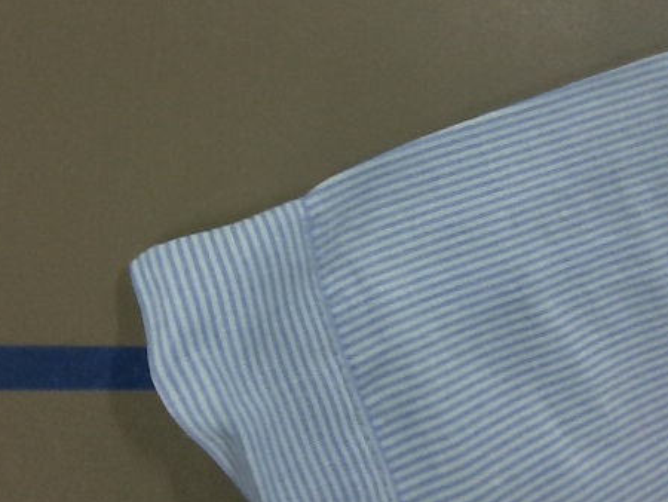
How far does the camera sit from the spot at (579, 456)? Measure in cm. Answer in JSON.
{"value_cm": 17.7}

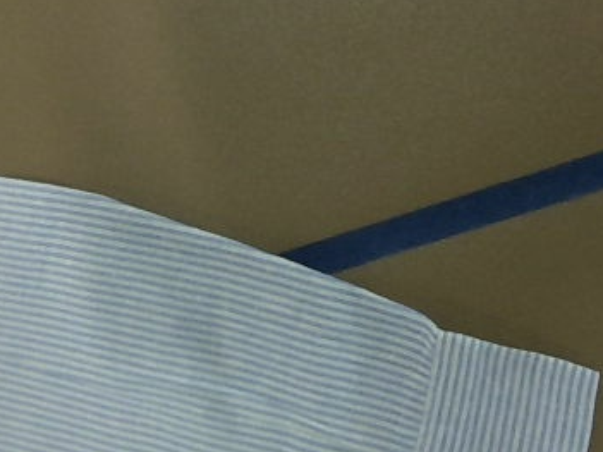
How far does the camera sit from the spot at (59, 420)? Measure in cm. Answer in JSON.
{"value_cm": 23.9}

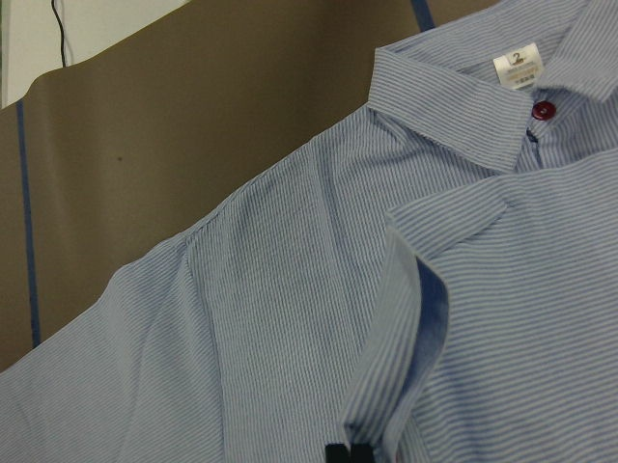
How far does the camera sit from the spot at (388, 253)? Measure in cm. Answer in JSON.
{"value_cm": 22.6}

